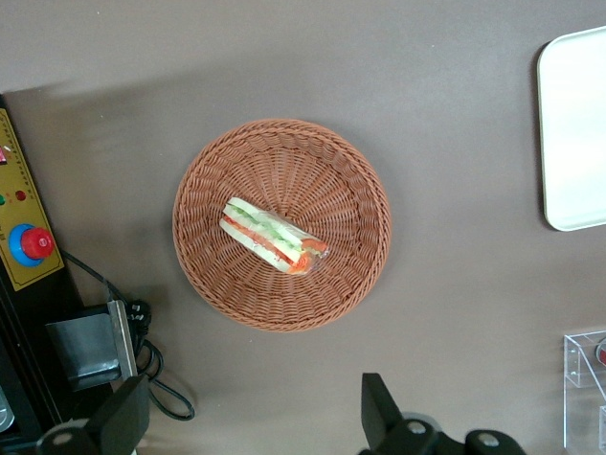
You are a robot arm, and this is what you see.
Question: Is pixel (344, 261) more than 9.3 inches from where the picture was taken?
Answer: yes

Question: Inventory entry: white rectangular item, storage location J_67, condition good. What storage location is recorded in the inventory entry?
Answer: The recorded storage location is J_67.

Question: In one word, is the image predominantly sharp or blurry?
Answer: Sharp

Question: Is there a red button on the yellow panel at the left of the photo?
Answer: Yes, there is.

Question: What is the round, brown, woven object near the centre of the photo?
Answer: A wicker basket

